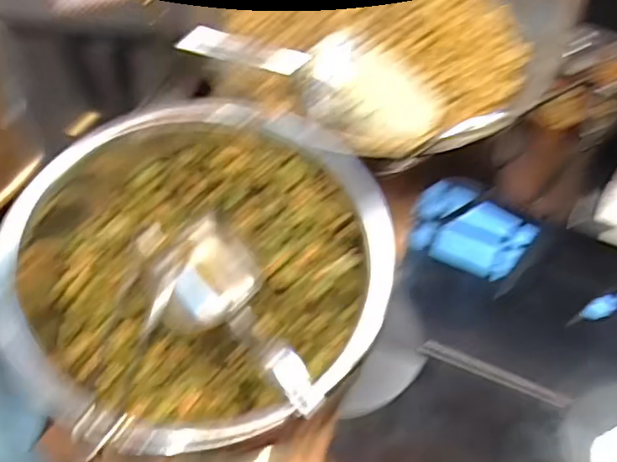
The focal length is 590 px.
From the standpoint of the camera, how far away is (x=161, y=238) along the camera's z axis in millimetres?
519

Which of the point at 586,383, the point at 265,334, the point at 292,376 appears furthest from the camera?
the point at 586,383

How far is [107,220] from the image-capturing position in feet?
1.699

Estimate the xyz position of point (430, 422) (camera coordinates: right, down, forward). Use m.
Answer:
(0.190, 0.298, 0.917)

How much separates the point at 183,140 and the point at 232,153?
68mm

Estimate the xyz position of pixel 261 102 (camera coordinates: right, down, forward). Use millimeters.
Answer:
(-45, -122, 560)

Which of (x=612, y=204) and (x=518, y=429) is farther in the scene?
(x=518, y=429)

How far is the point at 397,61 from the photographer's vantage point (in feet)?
1.868

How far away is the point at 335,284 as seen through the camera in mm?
480

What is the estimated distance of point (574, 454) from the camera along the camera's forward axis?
33.05 inches

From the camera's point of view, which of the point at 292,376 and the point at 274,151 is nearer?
the point at 292,376

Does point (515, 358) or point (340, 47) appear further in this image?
point (515, 358)

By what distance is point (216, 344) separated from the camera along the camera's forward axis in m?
0.485

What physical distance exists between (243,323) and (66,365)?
0.155 meters

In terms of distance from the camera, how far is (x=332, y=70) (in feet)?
1.702

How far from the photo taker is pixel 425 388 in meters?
0.922

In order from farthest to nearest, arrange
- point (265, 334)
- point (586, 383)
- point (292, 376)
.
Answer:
point (586, 383)
point (265, 334)
point (292, 376)

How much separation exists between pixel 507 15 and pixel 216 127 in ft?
1.060

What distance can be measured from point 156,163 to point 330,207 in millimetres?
165

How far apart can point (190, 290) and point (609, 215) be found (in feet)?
1.210

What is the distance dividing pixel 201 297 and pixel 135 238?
92 millimetres

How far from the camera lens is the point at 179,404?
0.459 metres

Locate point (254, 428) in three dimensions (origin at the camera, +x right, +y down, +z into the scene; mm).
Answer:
(-35, 130, 387)
